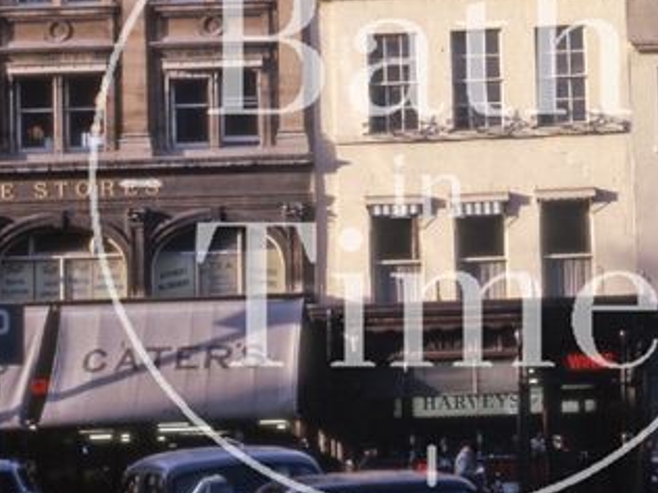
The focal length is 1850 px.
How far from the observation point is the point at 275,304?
120ft

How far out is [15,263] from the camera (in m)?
37.7

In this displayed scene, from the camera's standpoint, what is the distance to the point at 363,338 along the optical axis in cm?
3656

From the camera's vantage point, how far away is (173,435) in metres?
36.4

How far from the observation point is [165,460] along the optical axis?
17.5 metres

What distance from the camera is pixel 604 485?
36024 millimetres

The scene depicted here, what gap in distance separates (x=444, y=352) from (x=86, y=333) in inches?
277

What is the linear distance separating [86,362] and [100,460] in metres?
2.10

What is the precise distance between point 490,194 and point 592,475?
5.85 meters

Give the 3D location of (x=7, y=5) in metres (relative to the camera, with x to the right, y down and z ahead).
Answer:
(-6.57, -4.94, 38.18)

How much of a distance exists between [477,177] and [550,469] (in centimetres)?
595

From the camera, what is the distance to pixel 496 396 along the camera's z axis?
36.1 metres

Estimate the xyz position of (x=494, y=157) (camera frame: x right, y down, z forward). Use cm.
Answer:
(329, -178, 3676)

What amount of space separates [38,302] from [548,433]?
10.4 metres

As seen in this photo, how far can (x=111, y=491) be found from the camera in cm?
3688

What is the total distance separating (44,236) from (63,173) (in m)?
1.34

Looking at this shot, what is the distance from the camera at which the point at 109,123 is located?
37.5m

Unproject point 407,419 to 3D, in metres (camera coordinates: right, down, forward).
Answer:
(1.53, 3.38, 36.26)
